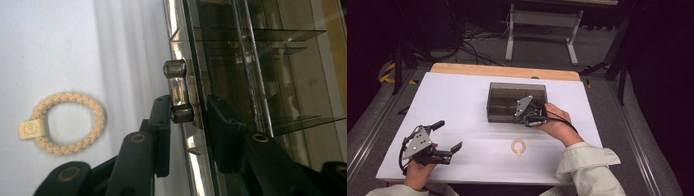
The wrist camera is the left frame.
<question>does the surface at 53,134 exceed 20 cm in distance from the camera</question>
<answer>no</answer>
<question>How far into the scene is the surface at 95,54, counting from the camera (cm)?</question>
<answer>I'd estimate 16.8 cm.</answer>
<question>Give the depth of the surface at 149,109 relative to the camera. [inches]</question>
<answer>7.0 in, roughly.</answer>
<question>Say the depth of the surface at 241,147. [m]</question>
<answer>0.073 m or so.</answer>
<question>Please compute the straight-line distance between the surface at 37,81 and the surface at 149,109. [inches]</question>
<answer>3.9 in or so.</answer>
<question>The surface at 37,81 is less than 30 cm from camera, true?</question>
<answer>yes</answer>
